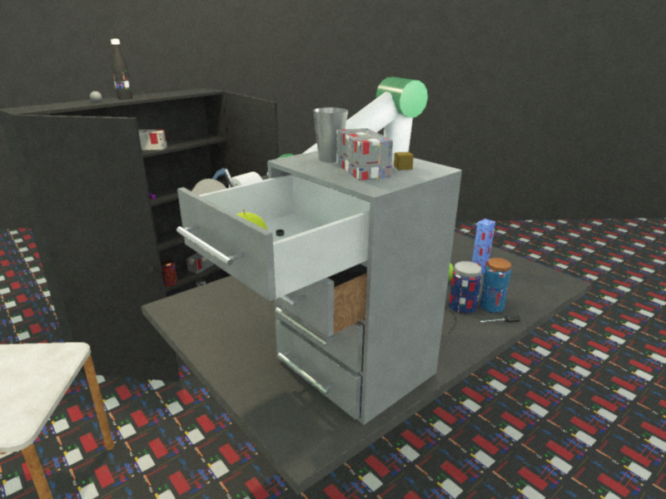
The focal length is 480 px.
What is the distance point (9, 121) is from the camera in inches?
67.21

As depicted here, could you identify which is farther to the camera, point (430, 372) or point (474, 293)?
point (474, 293)

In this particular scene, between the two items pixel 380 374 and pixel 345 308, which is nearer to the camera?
pixel 345 308

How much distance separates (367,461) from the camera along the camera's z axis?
68.17 inches

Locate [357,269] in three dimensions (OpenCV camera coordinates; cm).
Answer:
(5.5, 4.6, 106.7)

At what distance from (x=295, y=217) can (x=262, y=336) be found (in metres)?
0.410

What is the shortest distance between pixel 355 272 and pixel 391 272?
7.05 inches

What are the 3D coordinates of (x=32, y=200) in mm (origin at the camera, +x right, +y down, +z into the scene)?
(-1158, -187, 1834)

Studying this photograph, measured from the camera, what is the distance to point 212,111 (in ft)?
7.796

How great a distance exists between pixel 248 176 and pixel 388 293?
0.492 m

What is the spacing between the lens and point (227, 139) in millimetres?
2373

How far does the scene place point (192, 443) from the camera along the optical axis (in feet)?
5.898

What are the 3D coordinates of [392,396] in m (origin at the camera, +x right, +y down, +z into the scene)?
(0.131, 0.324, 1.051)

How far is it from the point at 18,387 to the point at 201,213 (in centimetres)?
102.6

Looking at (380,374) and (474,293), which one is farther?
(474,293)

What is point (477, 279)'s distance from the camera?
134.7cm

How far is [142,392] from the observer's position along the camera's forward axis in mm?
2042

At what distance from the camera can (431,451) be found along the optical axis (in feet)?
5.820

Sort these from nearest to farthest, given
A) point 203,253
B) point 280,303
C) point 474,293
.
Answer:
point 203,253
point 280,303
point 474,293

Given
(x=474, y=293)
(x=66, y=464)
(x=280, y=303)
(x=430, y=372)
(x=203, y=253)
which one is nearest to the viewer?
(x=203, y=253)

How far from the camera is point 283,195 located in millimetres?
1024

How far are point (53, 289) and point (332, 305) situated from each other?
1.692 m

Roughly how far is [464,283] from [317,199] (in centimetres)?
58.4
